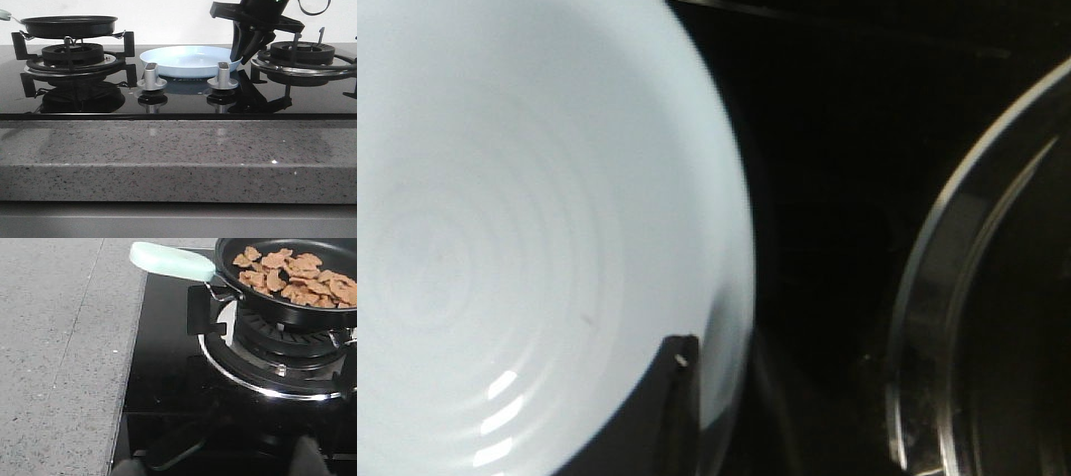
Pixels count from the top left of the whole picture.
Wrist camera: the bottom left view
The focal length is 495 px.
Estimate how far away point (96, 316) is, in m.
0.492
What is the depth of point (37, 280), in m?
0.531
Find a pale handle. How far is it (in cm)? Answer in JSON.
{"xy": [173, 262], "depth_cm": 34.3}
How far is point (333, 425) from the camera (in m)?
0.397
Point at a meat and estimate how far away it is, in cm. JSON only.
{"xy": [298, 277], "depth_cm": 42.2}
